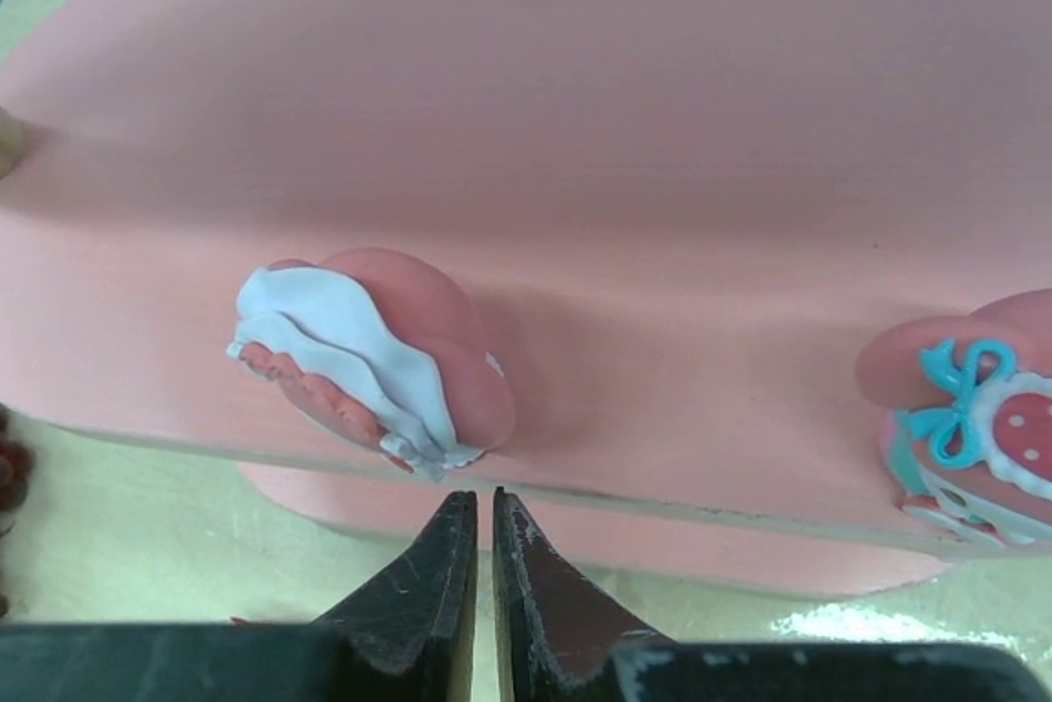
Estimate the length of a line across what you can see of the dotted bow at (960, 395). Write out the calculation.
Actual span ≈ 1.9 cm
Edge pixels: (944, 468), (972, 343)
Apparent span = sqrt((972 - 944)^2 + (468 - 343)^2) = 128 px
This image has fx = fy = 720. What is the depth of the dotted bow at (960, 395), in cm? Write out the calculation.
Depth = focal length * actual span / apparent span = 720 * 1.9 / 128 = 10.7 cm
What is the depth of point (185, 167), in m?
0.21
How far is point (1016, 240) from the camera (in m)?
0.16
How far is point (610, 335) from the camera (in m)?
0.17
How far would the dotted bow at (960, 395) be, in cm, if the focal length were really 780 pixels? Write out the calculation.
Depth = focal length * actual span / apparent span = 780 * 1.9 / 128 = 11.6 cm
